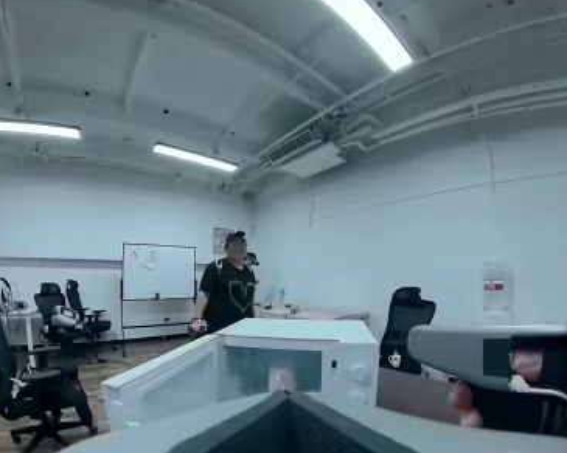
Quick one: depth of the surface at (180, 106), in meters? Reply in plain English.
Maybe 2.99 meters.
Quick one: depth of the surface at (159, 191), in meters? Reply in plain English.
Maybe 4.10 meters.
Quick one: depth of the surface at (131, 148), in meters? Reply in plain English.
Maybe 3.52 meters.
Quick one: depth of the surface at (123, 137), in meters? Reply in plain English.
Maybe 3.24 meters.
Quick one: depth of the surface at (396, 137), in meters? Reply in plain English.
Maybe 2.54 meters.
